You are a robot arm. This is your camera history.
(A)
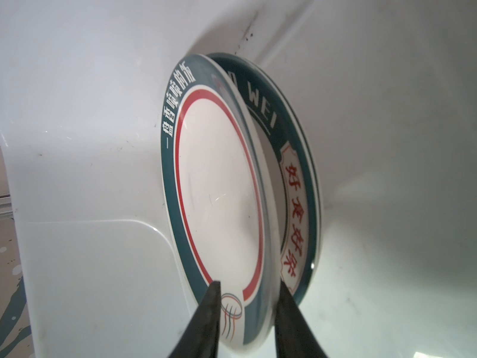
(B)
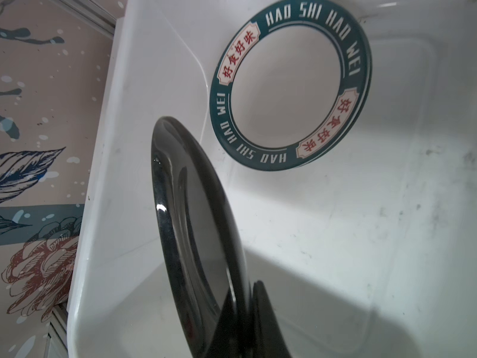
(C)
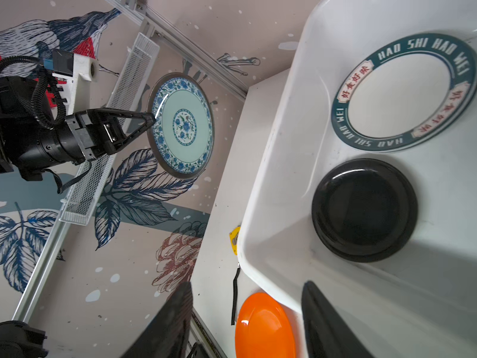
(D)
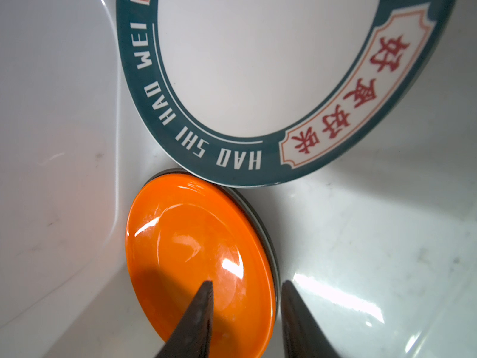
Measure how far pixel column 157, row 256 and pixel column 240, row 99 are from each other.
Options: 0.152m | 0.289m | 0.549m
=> 0.152m
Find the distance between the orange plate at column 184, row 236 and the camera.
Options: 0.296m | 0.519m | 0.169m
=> 0.169m
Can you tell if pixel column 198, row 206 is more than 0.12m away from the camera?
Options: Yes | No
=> Yes
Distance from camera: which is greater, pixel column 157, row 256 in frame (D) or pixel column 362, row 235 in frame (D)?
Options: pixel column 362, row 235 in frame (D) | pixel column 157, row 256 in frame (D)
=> pixel column 157, row 256 in frame (D)
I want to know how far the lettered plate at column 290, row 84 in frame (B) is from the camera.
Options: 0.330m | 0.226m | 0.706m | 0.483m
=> 0.226m
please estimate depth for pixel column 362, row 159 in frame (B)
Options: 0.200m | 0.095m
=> 0.200m
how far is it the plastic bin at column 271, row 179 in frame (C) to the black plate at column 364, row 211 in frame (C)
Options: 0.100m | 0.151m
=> 0.151m
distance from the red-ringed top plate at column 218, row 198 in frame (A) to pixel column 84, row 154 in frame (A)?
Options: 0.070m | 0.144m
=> 0.144m
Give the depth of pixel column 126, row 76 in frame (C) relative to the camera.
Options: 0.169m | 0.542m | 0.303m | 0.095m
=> 0.542m
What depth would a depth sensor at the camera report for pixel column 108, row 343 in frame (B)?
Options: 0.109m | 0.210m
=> 0.210m
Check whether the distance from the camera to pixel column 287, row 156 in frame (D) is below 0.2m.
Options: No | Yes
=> Yes
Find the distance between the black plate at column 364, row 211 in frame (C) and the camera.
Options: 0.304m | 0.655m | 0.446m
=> 0.304m
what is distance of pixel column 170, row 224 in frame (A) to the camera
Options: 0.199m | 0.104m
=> 0.199m
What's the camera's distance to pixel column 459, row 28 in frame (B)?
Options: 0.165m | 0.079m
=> 0.165m
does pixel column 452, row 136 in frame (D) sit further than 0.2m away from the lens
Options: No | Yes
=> No
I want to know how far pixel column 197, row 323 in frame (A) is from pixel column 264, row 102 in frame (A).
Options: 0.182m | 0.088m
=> 0.088m
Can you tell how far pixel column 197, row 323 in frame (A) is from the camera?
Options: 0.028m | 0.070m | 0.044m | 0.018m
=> 0.070m
